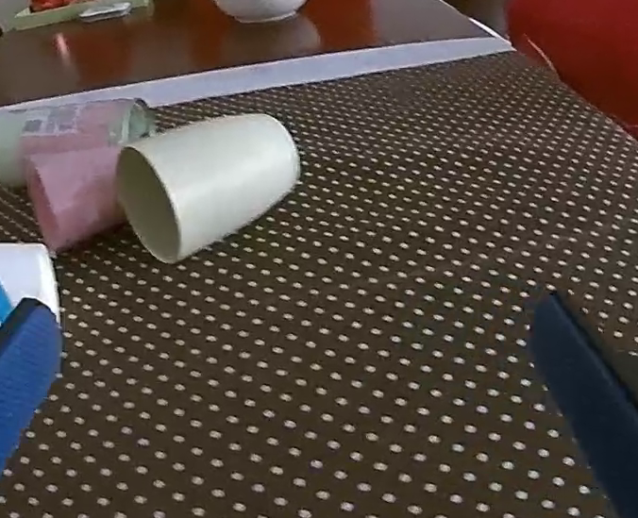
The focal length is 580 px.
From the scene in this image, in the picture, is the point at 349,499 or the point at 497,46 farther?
the point at 497,46

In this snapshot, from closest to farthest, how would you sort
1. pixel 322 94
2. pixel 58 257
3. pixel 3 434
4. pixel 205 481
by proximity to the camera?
1. pixel 3 434
2. pixel 205 481
3. pixel 58 257
4. pixel 322 94

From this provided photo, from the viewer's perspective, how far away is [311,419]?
264mm

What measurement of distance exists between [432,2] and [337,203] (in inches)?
23.10

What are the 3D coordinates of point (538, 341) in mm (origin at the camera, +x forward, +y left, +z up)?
(115, -45, -19)

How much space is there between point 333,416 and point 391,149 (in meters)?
0.258

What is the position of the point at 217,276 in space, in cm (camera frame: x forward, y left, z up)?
(35.2, 6.1, -1.2)

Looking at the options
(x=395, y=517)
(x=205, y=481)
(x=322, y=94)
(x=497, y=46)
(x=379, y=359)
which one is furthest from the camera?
(x=497, y=46)

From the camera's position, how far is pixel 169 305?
0.334 meters

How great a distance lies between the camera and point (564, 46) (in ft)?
2.279

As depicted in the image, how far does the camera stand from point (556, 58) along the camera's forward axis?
0.717 metres

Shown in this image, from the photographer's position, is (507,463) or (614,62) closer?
(507,463)

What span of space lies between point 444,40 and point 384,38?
0.269 ft

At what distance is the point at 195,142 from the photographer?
0.342m

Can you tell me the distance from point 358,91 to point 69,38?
610 mm

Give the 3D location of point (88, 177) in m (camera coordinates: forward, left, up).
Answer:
(0.364, 0.153, 0.050)

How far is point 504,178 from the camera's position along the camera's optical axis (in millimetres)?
409

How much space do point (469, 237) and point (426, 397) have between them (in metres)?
0.129

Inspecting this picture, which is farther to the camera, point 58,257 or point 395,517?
point 58,257

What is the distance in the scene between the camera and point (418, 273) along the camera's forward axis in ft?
1.110

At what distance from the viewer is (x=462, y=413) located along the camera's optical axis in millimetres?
257

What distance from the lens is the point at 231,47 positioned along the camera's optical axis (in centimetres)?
74.0
